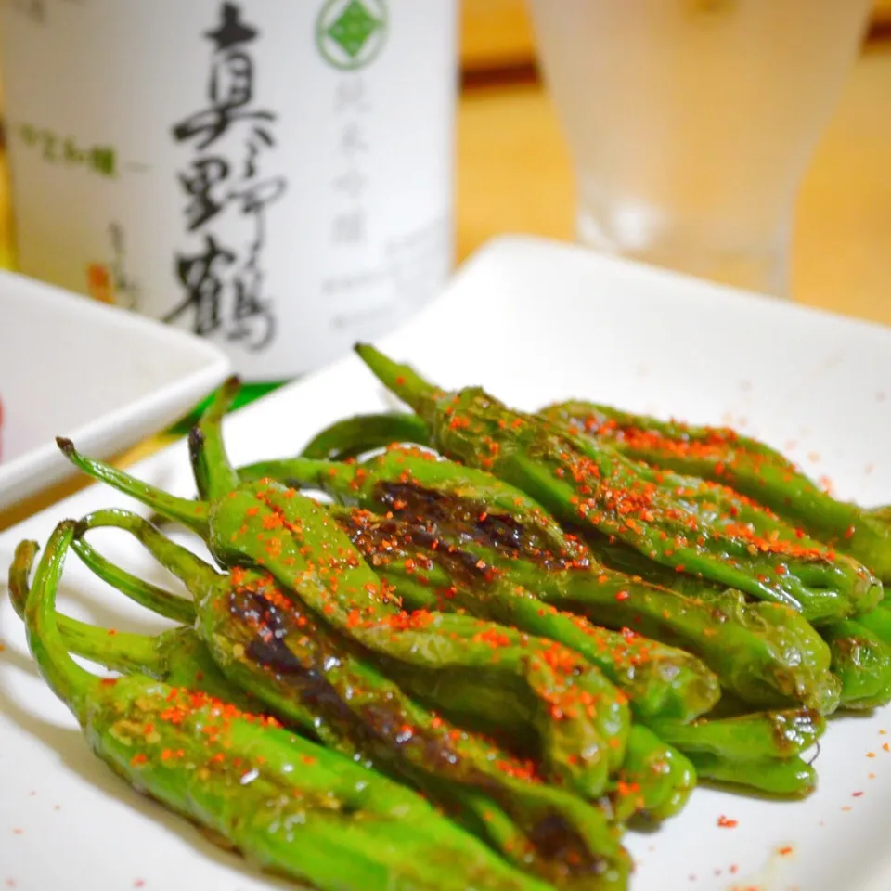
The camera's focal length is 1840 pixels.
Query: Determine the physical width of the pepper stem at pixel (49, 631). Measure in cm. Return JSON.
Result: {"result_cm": 0.4}
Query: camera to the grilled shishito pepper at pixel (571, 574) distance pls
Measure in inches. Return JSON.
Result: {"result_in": 10.6}
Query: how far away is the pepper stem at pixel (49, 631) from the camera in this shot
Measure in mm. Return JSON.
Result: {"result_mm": 261}
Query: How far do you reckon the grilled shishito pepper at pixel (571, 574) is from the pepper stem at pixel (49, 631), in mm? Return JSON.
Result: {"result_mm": 75}
